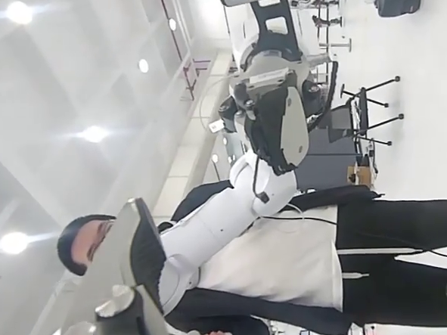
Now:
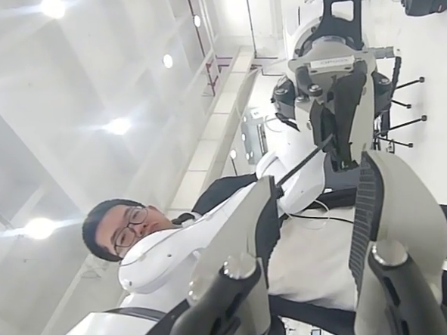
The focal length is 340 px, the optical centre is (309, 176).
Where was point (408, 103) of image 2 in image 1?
[386, 102]
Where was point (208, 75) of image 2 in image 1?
[186, 79]
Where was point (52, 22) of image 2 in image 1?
[19, 28]
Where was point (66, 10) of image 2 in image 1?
[33, 16]
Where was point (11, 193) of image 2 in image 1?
out of view
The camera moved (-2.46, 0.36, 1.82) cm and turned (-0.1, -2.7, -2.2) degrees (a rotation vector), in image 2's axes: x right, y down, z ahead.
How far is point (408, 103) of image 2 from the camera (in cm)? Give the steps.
In image 1: (386, 102)
Lens distortion: small
Without the rotation = (386, 102) rotated by (0.1, 2.7, 2.2) degrees = (406, 104)
Shift in x = 406 − 408 = -2 px, too small to triangulate
Estimated depth ≈ 376.6 cm
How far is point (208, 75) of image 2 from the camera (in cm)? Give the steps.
In image 1: (186, 79)
Lens distortion: small
Without the rotation = (186, 79) rotated by (0.1, 2.7, 2.2) degrees = (208, 76)
Shift in y = 76 − 75 = 1 px, too small to triangulate
Estimated depth ≈ 606.4 cm
